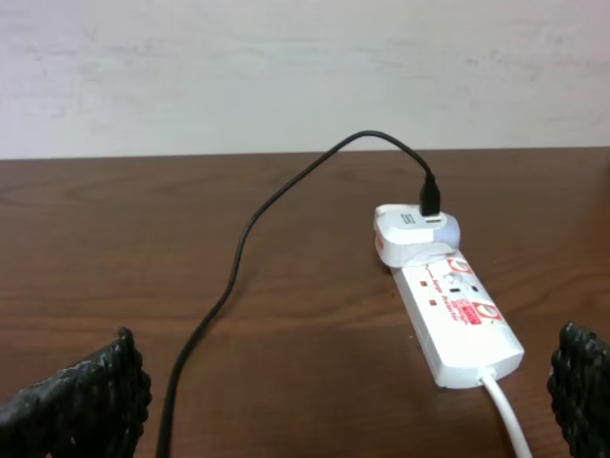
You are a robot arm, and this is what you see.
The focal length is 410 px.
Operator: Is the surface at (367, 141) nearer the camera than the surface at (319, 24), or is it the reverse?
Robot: The surface at (319, 24).
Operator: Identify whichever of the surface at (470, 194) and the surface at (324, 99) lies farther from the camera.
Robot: The surface at (324, 99).
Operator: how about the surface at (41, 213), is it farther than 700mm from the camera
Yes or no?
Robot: No.
